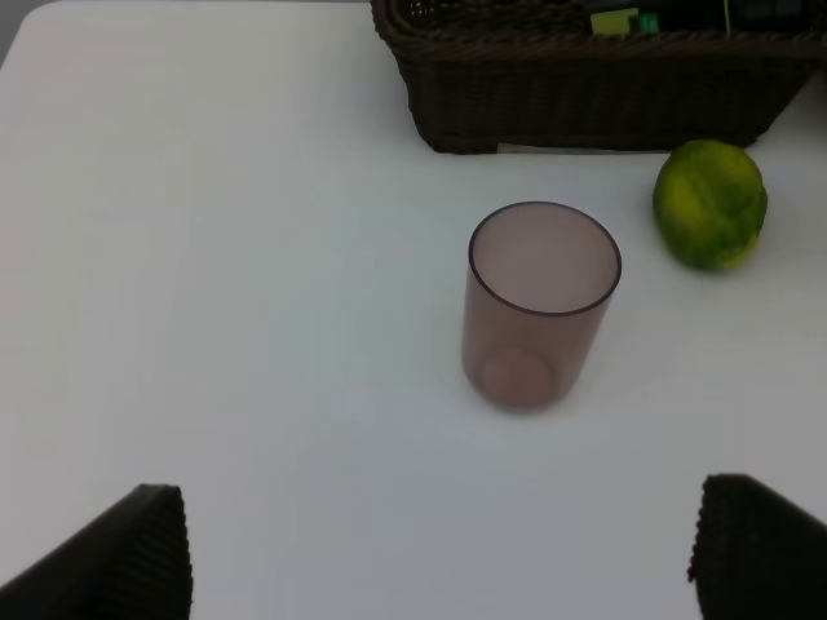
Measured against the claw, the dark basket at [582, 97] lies right.
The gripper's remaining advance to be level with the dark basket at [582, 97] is 390 mm.
